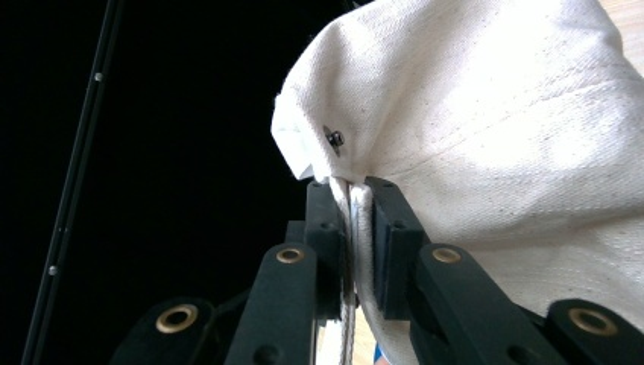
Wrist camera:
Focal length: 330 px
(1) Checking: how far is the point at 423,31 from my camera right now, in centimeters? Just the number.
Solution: 16.2
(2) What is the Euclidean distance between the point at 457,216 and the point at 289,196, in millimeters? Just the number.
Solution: 1158
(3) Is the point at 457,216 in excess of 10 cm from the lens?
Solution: Yes.
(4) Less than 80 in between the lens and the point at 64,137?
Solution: Yes.
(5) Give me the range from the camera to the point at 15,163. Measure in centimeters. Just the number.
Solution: 82.8
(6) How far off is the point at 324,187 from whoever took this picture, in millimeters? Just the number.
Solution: 106
